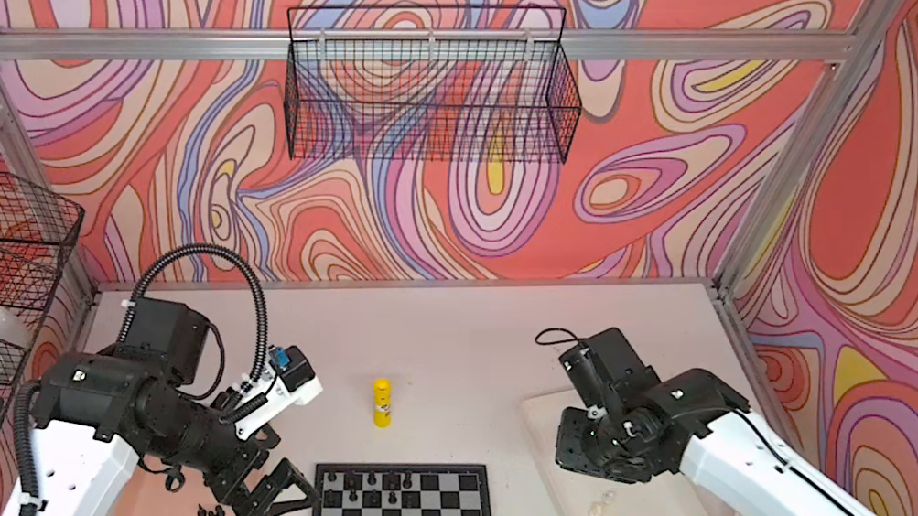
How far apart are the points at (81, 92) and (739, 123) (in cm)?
100.4
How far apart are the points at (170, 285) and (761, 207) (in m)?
1.06
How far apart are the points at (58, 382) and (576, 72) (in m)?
0.85
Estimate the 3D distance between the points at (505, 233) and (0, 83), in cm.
82.4
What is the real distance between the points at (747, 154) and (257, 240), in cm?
83.2
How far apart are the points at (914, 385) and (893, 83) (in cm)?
39.6
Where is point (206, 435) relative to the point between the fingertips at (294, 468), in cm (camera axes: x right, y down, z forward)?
-6.3, -4.9, -11.2
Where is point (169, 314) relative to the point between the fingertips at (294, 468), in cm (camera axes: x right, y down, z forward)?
-8.7, -15.4, -13.7
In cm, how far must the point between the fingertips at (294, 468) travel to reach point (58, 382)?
27.8
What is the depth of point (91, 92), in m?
0.98
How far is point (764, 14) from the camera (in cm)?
92.3
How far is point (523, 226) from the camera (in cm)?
120.3
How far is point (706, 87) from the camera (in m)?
1.01
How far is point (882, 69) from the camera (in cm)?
91.0
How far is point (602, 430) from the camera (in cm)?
66.6
